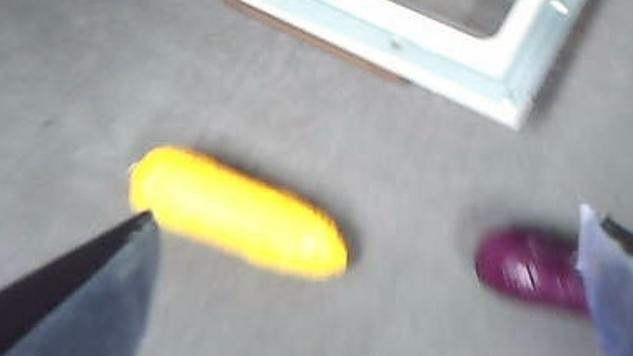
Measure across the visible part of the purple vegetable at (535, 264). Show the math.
Actual size: about 3.7 cm
Opposite edges: (528, 299), (543, 231)
Size in pixels = sqrt((543 - 528)^2 + (299 - 231)^2) = 70 px
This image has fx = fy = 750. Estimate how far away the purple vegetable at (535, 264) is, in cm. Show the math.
Depth = focal length * actual size / size in pixels = 750 * 3.7 / 70 = 39.6 cm
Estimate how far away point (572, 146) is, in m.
0.46
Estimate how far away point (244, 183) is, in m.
0.43
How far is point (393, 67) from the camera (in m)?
0.44
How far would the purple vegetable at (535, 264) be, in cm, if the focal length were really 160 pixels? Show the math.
Depth = focal length * actual size / size in pixels = 160 * 3.7 / 70 = 8.5 cm
